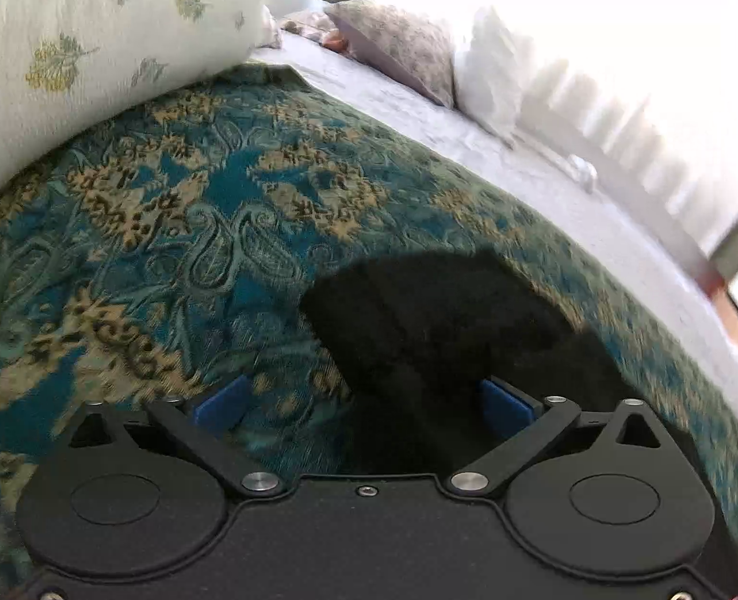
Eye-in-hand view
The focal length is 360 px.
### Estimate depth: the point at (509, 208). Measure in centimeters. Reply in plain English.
The distance from the camera to the point at (509, 208) is 40.5 cm.

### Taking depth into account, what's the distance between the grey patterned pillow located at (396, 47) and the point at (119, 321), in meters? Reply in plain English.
The distance from the grey patterned pillow located at (396, 47) to the point at (119, 321) is 0.899 m.

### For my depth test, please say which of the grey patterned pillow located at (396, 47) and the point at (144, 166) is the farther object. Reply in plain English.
Of the grey patterned pillow located at (396, 47) and the point at (144, 166), the one farther from the camera is the grey patterned pillow located at (396, 47).

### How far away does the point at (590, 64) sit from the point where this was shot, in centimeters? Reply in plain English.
The camera is separated from the point at (590, 64) by 101.2 cm.

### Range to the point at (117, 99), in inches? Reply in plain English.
The range from the camera to the point at (117, 99) is 7.2 in.

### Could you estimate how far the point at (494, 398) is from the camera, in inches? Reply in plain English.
The estimated depth of the point at (494, 398) from the camera is 4.7 in.

